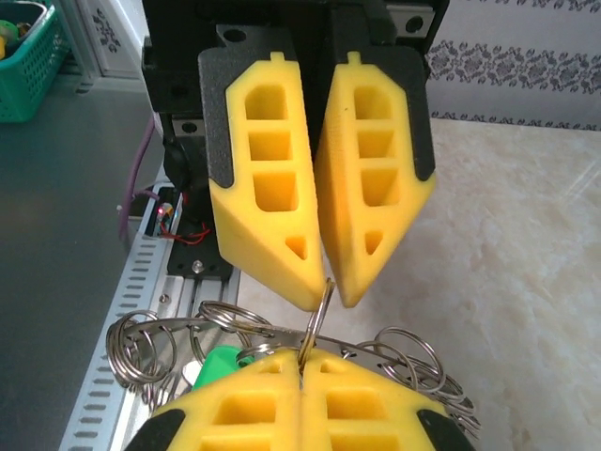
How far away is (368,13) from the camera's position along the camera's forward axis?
10.9 centimetres

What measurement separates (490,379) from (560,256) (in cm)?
21.7

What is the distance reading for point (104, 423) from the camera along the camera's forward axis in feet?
1.033

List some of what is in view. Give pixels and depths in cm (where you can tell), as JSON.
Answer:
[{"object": "keyring", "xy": [413, 355]}, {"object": "teal basket", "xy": [23, 56], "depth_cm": 48.2}, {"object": "green-headed key", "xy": [214, 365]}]

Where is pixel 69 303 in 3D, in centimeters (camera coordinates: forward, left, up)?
(37.8, 23.8, -7.7)

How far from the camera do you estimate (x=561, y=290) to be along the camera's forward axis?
441mm

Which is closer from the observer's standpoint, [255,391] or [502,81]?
[255,391]

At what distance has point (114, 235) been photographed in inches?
17.14

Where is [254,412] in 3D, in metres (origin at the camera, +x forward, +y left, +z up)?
(0.072, 0.009, -0.036)

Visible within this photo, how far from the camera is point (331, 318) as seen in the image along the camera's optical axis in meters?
0.393

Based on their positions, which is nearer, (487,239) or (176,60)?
(176,60)

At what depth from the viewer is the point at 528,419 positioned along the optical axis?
1.136 ft

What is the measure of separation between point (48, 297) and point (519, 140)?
723mm

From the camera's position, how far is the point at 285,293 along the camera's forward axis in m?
0.095

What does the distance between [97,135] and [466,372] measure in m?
0.573

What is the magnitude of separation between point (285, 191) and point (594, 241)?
0.571 meters

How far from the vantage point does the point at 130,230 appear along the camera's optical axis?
443 mm
